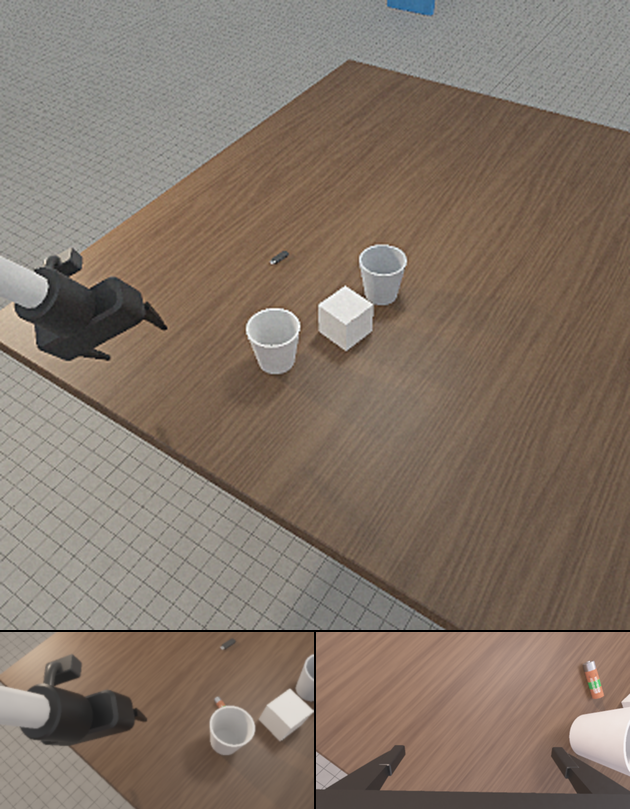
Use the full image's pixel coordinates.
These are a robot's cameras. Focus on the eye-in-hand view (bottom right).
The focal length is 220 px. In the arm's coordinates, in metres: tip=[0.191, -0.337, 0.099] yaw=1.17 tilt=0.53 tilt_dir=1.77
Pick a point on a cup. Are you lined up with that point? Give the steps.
Cup: pixel (604, 738)
Going straight down, the gripper lands at: (442, 737)
Error right in the image ≈ 0.168 m
Error up in the image ≈ -0.002 m
Image right, in the arm's axes = (cos(yaw), sin(yaw)) = (cos(1.17), sin(1.17)) = (0.390, 0.921)
Image up, in the arm's axes = (-sin(yaw), cos(yaw)) = (-0.921, 0.390)
Move = error right × image right + error up × image up = 0.168 × (0.390, 0.921) + (-0.002) × (-0.921, 0.390) = (0.067, 0.154) m
Target = tip + move = (0.191, -0.337) + (0.067, 0.154) = (0.258, -0.183) m
Length of the move = √(0.067² + 0.154²) = 0.168 m
Lined up (within 0.02 m)? 0.168 ≥ 0.02, so no
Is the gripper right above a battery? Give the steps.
Battery: pixel (593, 679)
Going straight down, the gripper lands at: (442, 737)
Error right in the image ≈ 0.204 m
Error up in the image ≈ 0.069 m
Image right, in the arm's axes = (cos(yaw), sin(yaw)) = (cos(1.17), sin(1.17)) = (0.390, 0.921)
Image up, in the arm's axes = (-sin(yaw), cos(yaw)) = (-0.921, 0.390)
Move = error right × image right + error up × image up = 0.204 × (0.390, 0.921) + 0.069 × (-0.921, 0.390) = (0.016, 0.215) m
Target = tip + move = (0.191, -0.337) + (0.016, 0.215) = (0.207, -0.122) m
Length of the move = √(0.016² + 0.215²) = 0.216 m
Lined up (within 0.02 m)? 0.216 ≥ 0.02, so no
